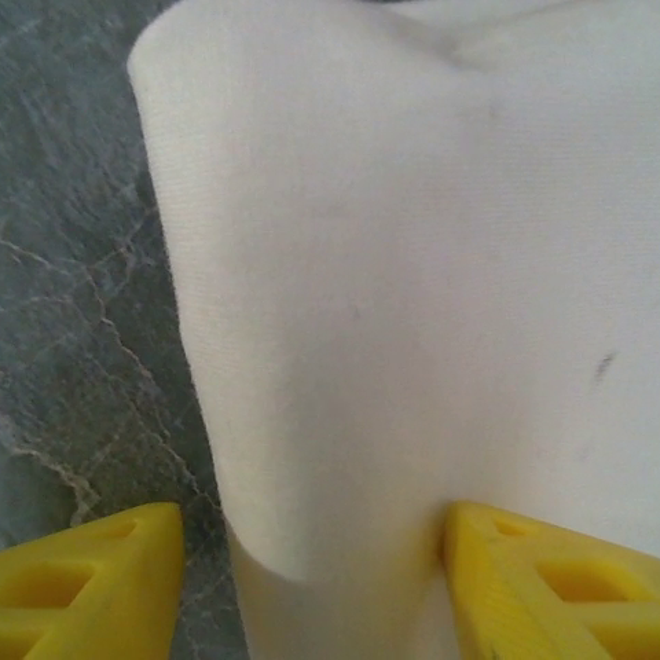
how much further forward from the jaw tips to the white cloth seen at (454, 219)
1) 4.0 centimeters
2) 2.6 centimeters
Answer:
2
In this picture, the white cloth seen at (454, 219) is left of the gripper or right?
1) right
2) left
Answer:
1
